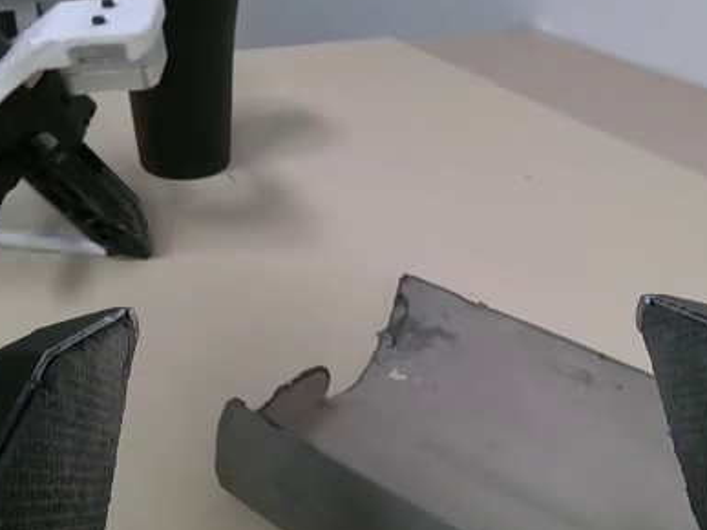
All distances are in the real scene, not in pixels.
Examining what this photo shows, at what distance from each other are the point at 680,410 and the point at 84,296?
0.29m

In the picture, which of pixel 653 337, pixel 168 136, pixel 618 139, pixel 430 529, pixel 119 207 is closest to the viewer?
pixel 653 337

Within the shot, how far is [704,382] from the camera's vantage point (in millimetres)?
86

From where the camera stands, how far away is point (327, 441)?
10.08 inches

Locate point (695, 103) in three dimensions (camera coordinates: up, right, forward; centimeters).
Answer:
(14.2, 30.0, 64.8)

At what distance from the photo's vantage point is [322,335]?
31.6 cm

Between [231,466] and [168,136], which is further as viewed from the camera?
[168,136]

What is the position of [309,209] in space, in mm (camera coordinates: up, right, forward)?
(32, -25, 420)

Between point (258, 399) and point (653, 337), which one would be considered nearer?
point (653, 337)

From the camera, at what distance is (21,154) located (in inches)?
12.62

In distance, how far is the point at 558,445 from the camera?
0.27 meters

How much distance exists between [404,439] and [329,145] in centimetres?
28.8

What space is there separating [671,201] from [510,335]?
24.5 centimetres

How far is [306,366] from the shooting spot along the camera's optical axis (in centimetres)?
29.8

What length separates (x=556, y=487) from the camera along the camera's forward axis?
0.25 metres

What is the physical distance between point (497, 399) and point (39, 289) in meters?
0.21

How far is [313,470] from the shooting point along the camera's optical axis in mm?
204

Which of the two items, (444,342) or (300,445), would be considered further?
(444,342)

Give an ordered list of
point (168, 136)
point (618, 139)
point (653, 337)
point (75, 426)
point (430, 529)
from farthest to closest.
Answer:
point (618, 139), point (168, 136), point (430, 529), point (653, 337), point (75, 426)

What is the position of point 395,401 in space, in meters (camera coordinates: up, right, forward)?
(-0.053, 0.016, 0.279)

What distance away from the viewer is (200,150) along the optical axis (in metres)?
0.44

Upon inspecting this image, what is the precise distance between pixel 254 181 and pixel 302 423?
0.22 metres

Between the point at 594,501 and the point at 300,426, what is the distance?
0.340 ft
